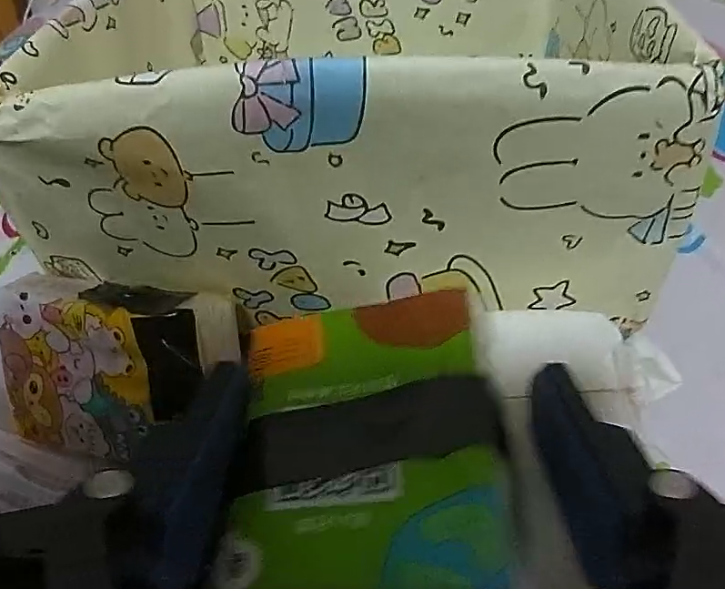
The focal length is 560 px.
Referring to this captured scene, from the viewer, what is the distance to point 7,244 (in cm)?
22.9

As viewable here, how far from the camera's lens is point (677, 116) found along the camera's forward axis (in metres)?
0.10

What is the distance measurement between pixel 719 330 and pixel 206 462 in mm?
170

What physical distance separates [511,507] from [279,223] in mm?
86

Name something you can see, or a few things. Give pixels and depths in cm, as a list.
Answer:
- pale yellow cartoon-print fabric box [357, 163]: 12.0 cm

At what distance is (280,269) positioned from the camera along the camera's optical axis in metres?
0.15

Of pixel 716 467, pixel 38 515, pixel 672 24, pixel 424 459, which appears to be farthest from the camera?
pixel 716 467

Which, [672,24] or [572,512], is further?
[672,24]

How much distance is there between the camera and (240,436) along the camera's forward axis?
0.338ft

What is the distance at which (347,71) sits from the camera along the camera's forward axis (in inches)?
4.05

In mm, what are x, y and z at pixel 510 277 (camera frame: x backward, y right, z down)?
(-146, 39, -4)

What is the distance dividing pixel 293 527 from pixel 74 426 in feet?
0.30

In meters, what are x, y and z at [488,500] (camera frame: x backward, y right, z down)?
(-0.084, 0.020, 0.033)

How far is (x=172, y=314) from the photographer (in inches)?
5.26

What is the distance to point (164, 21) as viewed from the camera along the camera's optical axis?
0.702ft

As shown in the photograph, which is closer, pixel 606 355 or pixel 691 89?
pixel 691 89

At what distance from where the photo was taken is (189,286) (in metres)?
0.16

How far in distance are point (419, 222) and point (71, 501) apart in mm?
96
